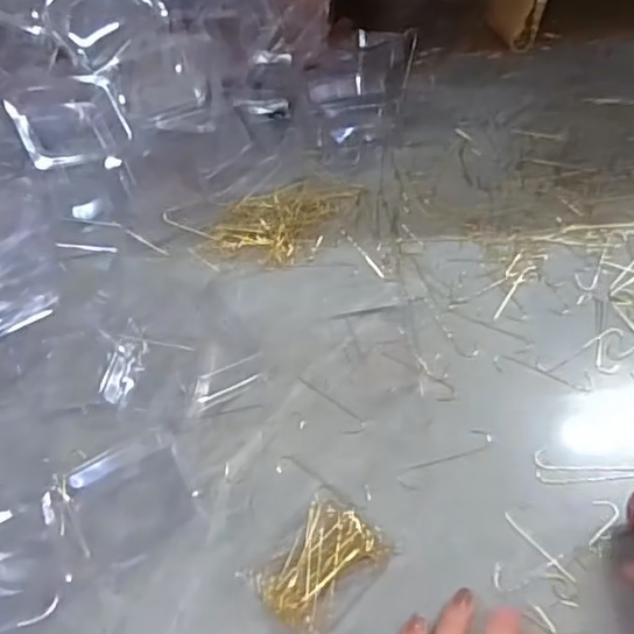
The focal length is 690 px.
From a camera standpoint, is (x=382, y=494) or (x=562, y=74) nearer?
(x=382, y=494)

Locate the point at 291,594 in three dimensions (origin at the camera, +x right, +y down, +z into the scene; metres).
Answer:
(-0.014, 0.153, 0.383)

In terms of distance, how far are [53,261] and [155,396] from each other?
14.0 centimetres

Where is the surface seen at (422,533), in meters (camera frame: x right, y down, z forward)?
(0.061, 0.125, 0.403)

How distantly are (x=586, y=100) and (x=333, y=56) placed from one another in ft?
0.780

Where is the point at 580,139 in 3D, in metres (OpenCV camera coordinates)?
(0.228, -0.154, 0.592)

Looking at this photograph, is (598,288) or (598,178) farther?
(598,178)

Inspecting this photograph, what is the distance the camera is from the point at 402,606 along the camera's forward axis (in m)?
0.377

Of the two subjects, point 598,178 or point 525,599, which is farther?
point 598,178

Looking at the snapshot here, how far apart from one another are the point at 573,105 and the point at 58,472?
1.718 feet

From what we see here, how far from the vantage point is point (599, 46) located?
671mm

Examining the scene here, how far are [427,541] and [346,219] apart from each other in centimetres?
26.4

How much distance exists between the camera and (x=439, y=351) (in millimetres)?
476

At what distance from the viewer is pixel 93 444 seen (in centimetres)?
46.1

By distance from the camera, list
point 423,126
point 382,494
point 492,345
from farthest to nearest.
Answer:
point 423,126
point 492,345
point 382,494

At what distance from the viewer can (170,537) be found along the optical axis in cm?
41.8

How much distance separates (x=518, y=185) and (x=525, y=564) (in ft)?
1.012

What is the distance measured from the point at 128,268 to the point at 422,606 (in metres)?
0.325

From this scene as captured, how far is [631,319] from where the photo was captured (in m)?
0.478

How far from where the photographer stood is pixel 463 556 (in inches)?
15.36

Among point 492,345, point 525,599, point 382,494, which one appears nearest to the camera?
point 525,599

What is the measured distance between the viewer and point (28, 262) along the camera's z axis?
1.684 ft

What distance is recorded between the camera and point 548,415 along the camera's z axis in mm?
438
